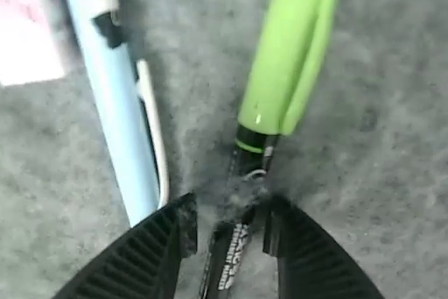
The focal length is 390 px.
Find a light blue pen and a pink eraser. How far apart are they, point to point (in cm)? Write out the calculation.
Light blue pen: pixel (115, 74), depth ~ 10.0 cm
Pink eraser: pixel (4, 10), depth ~ 8.6 cm
Difference in the image plane ~ 2.3 cm
Depth difference = 10.0 - 8.6 = 1.4 cm
Total distance = sqrt(difference in the image plane**2 + depth difference**2) = sqrt(2.3**2 + 1.4**2) = 2.7 cm
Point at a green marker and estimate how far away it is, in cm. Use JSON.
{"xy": [280, 59], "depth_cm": 9.7}
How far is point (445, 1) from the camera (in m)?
0.095
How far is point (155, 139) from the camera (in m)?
0.111
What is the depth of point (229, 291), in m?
0.132
